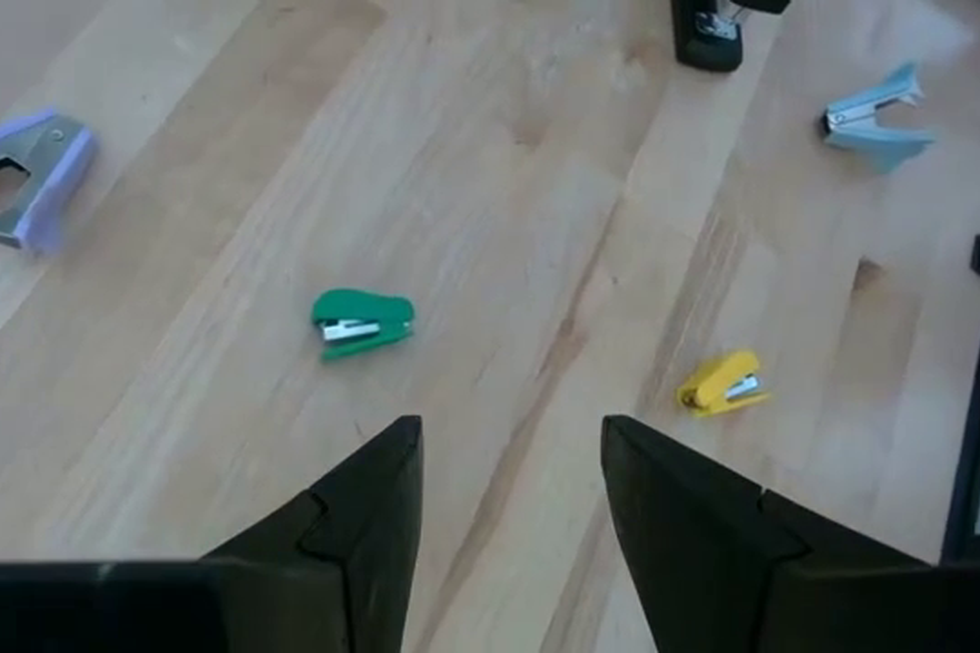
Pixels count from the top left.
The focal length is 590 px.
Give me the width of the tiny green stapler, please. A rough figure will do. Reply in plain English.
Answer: A gripper closing on the tiny green stapler needs an opening of about 23mm.
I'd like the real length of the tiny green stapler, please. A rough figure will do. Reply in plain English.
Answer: The estimate for the length of the tiny green stapler is 36mm.
